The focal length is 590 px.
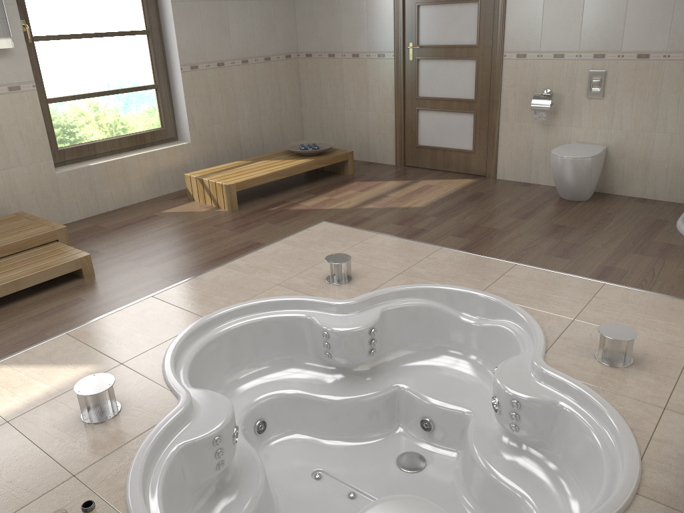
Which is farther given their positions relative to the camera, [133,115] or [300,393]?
[133,115]

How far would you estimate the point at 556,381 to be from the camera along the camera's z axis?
94.1 inches

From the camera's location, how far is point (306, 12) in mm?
5961

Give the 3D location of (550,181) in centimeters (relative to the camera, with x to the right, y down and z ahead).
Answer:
(175, -63, 496)

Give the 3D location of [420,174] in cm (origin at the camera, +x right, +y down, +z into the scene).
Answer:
(73, -76, 551)

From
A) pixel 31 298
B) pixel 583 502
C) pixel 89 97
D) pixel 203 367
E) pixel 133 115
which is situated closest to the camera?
pixel 583 502

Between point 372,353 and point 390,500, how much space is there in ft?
3.87

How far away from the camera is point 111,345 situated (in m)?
2.82

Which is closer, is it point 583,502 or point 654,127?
point 583,502

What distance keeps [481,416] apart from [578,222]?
1909 millimetres

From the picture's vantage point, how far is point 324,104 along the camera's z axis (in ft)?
20.3

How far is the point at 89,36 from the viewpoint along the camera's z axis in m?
4.63

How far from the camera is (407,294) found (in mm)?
3226

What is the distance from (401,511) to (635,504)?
70 centimetres

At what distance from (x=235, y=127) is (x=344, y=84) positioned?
118 cm

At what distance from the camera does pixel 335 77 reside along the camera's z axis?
6.00 m

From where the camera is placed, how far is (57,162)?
15.2ft

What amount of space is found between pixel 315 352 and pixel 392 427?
56 cm

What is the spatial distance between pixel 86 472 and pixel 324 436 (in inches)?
52.3

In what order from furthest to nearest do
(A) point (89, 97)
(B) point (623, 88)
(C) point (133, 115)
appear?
(C) point (133, 115), (A) point (89, 97), (B) point (623, 88)

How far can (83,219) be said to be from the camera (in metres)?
4.69

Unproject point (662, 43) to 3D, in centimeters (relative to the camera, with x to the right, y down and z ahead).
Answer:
(224, -149, 414)

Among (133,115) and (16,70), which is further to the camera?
(133,115)
